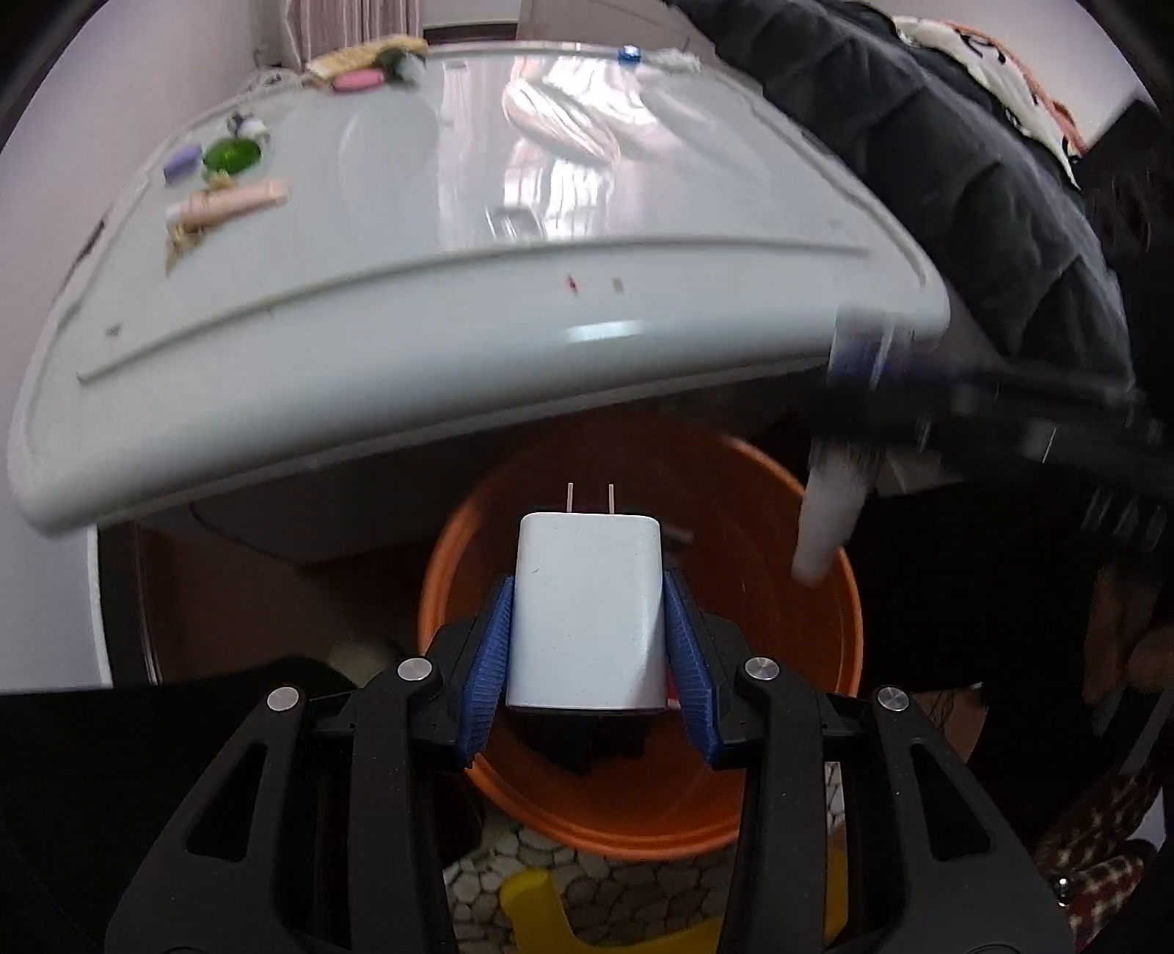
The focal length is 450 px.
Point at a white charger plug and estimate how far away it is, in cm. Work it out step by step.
Pixel: (588, 610)
Edge pixels: (514, 596), (661, 602)
Apparent size = √((661 - 514)² + (602 - 596)²) = 147 px
Actual size ≈ 3.6 cm
Depth = focal length × actual size / apparent size = 450 × 3.6 / 147 = 11.0 cm
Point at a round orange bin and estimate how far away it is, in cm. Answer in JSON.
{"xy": [706, 485], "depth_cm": 28.8}
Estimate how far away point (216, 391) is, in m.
0.123
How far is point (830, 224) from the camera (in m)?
0.244
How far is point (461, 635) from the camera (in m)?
0.088
